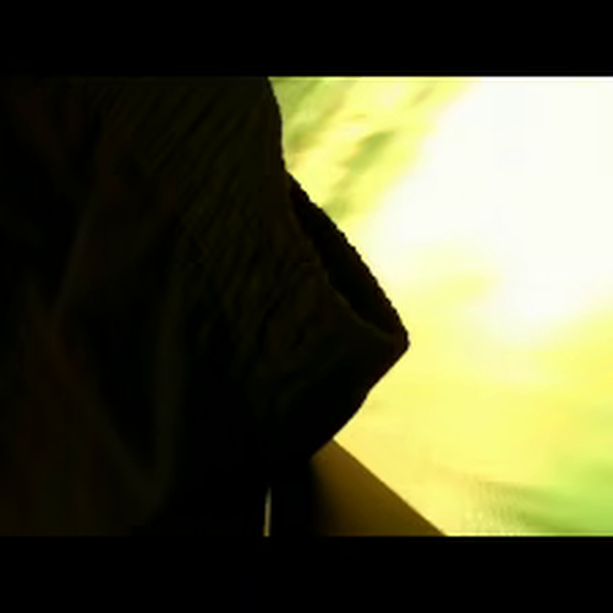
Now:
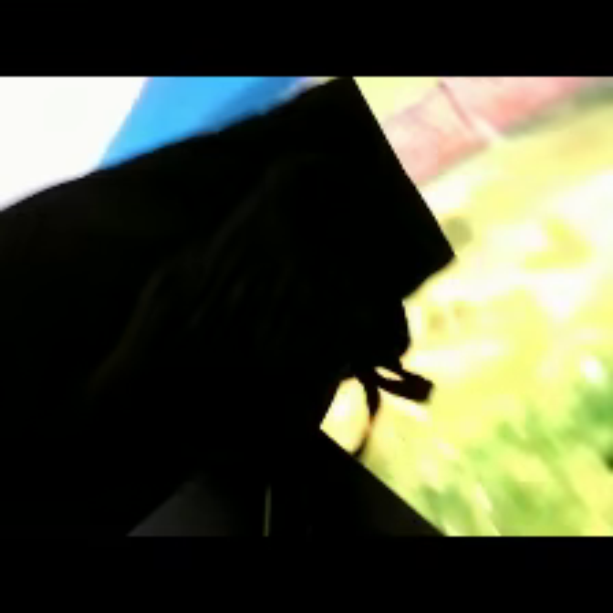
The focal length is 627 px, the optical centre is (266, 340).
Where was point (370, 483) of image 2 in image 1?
on the gripper
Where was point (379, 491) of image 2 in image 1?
on the gripper
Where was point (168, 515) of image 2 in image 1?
on the gripper
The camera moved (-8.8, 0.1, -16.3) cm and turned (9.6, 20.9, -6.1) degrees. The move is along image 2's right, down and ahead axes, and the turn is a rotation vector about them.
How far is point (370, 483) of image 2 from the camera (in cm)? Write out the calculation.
In image 1: it moves with the camera, so can't triangulate
Depth: about 12.3 cm
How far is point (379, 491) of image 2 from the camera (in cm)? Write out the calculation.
In image 1: it moves with the camera, so can't triangulate
Depth: about 11.7 cm
